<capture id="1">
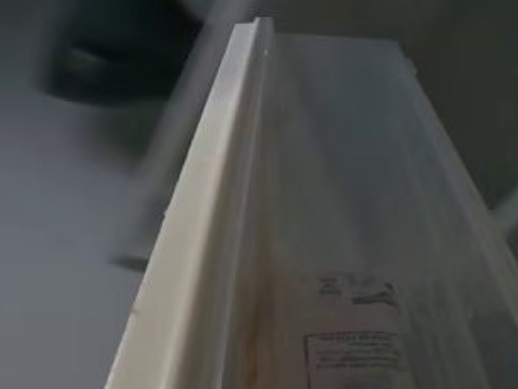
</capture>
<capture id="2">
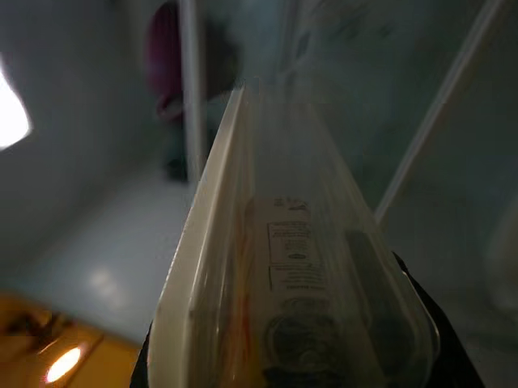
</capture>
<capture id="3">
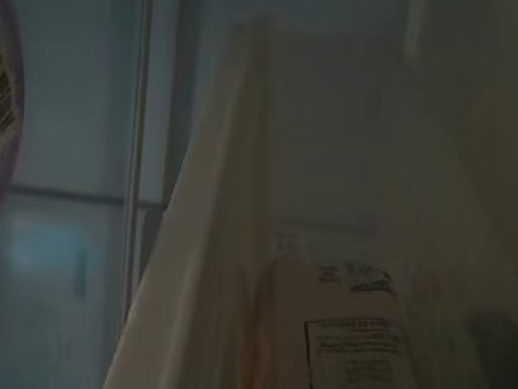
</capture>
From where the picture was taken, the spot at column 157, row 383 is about 6.7 centimetres away.
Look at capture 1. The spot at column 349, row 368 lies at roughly 9.4 centimetres from the camera.
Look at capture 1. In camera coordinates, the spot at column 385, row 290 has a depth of 11.2 centimetres.
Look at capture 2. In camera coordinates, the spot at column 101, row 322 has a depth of 33.5 centimetres.
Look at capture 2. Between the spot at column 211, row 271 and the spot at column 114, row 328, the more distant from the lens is the spot at column 114, row 328.
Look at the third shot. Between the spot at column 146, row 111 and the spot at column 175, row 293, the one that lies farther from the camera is the spot at column 146, row 111.
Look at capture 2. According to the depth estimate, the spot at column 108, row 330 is 33.3 centimetres from the camera.
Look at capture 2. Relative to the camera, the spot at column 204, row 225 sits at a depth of 7.5 centimetres.
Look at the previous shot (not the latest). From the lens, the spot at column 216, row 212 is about 8.2 centimetres away.
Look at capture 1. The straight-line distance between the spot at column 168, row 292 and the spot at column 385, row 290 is 4.3 centimetres.
